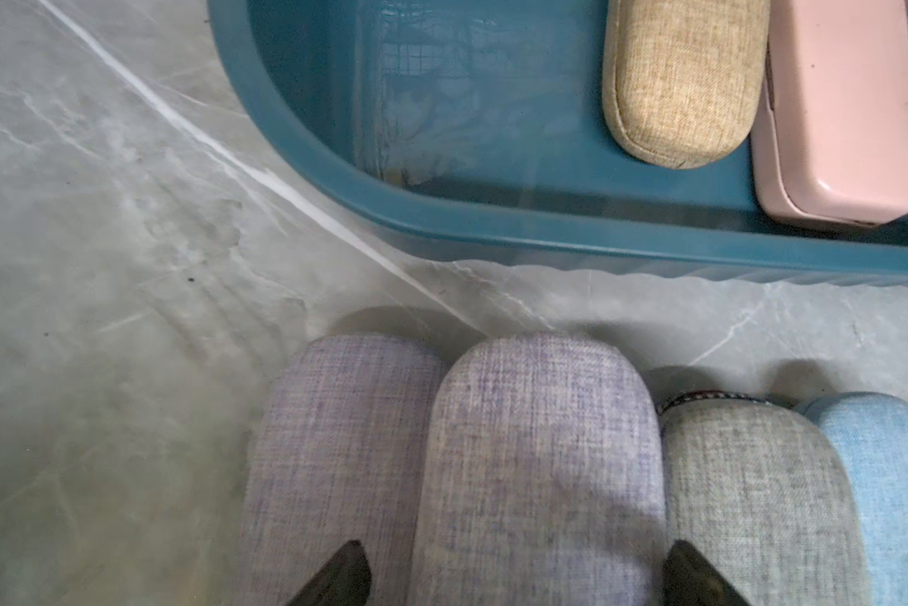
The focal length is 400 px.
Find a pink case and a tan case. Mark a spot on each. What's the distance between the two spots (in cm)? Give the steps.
Pink case: at (835, 134), depth ≈ 16.8 cm
Tan case: at (685, 37), depth ≈ 15.2 cm
Offset across the image ≈ 7.5 cm
Depth offset = 16.8 − 15.2 = 1.6 cm
Distance = √(offset across the image² + depth offset²) = √(7.5² + 1.6²) = 7.7 cm
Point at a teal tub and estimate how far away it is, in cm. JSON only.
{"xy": [423, 97], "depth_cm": 16.3}
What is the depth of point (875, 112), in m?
0.175
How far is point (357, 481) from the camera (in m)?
0.112
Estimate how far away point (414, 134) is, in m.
0.160
